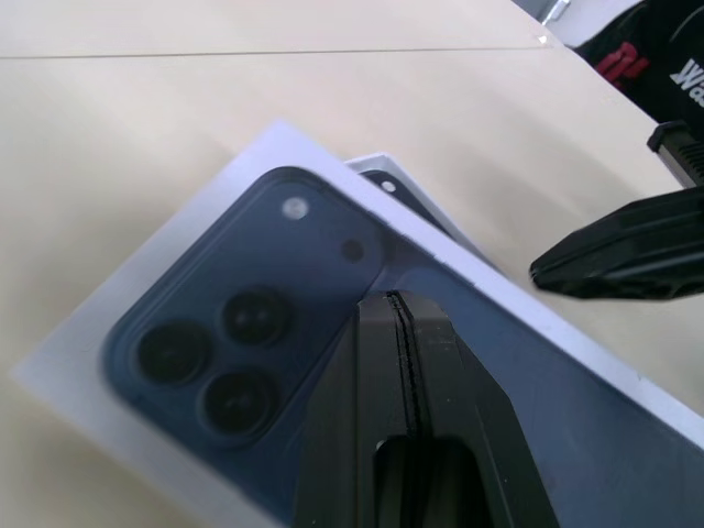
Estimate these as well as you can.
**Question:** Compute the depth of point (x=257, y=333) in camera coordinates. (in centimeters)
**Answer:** 10.1 cm

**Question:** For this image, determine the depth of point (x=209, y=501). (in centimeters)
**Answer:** 8.4 cm

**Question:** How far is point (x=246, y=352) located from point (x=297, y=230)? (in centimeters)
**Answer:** 3.5 cm

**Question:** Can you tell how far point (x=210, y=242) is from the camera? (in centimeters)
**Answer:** 10.7 cm

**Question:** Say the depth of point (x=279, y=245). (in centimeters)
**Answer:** 11.3 cm

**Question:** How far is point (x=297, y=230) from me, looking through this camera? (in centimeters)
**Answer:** 11.6 cm

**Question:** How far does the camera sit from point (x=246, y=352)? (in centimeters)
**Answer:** 9.8 cm

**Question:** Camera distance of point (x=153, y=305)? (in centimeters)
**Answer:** 9.7 cm

